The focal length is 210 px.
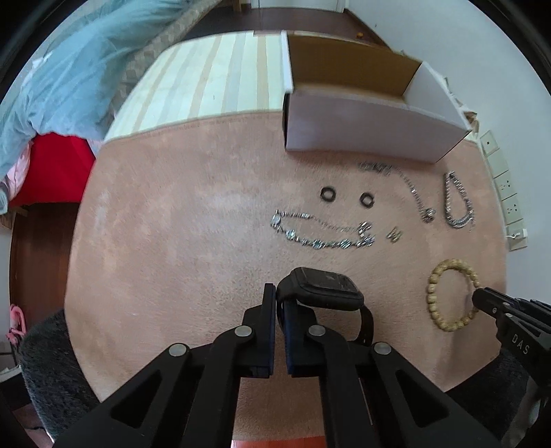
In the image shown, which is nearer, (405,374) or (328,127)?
(405,374)

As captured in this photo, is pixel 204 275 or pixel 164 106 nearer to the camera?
pixel 204 275

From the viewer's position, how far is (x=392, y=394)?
43 mm

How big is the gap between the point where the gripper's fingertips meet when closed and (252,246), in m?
0.047

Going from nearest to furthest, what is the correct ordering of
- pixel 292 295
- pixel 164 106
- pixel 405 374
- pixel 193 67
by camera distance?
pixel 405 374, pixel 292 295, pixel 164 106, pixel 193 67

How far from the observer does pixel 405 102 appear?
209 mm

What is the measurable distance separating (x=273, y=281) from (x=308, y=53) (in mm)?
247

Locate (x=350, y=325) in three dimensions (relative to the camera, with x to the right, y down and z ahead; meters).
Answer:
(0.058, 0.073, 0.151)

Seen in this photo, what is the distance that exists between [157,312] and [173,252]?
2.17 inches

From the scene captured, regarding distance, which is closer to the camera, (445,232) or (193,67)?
(445,232)

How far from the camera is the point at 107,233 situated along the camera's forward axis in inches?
6.59

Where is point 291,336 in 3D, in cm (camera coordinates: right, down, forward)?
(0.6, 4.2, 7.9)

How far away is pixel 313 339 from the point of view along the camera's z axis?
7.5 centimetres

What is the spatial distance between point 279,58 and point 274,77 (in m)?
0.058

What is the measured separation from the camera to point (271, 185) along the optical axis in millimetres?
179

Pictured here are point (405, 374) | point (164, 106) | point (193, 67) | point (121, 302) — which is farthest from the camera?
point (193, 67)

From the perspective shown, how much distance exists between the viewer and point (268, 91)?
8.25 inches

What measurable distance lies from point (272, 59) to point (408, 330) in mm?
369

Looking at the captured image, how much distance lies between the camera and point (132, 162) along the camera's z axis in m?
0.187

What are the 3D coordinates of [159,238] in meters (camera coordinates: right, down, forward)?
(-0.104, 0.004, 0.167)

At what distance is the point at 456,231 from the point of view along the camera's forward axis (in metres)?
0.170

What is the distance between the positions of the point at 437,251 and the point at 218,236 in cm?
20.8

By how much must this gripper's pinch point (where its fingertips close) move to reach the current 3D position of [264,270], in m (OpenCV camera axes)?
(-0.009, -0.007, 0.031)

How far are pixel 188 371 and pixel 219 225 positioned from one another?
0.408 feet

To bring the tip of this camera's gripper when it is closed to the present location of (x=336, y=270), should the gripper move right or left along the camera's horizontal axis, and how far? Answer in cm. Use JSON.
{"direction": "right", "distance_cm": 4.7}

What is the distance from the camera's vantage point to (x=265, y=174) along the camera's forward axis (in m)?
0.181

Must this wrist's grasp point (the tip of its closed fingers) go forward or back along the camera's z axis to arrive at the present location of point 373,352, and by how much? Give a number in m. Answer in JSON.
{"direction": "back", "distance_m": 0.066}
